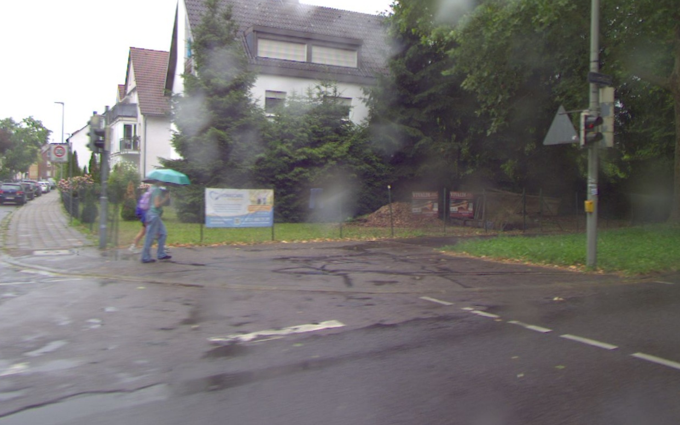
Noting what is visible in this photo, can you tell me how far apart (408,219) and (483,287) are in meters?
14.2

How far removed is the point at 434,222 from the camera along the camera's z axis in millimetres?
21653

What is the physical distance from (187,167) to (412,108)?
10427 millimetres

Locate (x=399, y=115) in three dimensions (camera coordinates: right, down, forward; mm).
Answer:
(2709, -4344, 25105)

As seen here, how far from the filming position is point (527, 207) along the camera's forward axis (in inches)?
977

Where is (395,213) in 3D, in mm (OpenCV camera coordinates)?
(2254, 19, 22402)

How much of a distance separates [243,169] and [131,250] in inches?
426

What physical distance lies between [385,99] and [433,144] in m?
3.07

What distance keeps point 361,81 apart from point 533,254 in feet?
51.4

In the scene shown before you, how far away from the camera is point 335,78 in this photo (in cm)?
2852

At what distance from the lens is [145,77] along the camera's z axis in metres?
43.7

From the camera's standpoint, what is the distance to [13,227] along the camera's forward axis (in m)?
16.1

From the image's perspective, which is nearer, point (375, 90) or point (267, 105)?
point (375, 90)

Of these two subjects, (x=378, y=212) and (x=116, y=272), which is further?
(x=378, y=212)

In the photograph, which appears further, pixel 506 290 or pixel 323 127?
pixel 323 127

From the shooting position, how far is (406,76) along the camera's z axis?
24844mm

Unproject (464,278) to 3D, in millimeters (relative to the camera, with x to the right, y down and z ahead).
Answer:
(1952, 992, 8742)

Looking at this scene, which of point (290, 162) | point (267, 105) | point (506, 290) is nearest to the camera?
point (506, 290)

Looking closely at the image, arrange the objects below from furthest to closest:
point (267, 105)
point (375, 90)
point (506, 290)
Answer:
point (267, 105)
point (375, 90)
point (506, 290)

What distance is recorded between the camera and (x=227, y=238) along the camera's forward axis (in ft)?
47.2

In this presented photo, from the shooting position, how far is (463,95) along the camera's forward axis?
92.6ft

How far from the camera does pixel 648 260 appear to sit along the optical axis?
1020 cm

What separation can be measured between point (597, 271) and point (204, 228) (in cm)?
1168
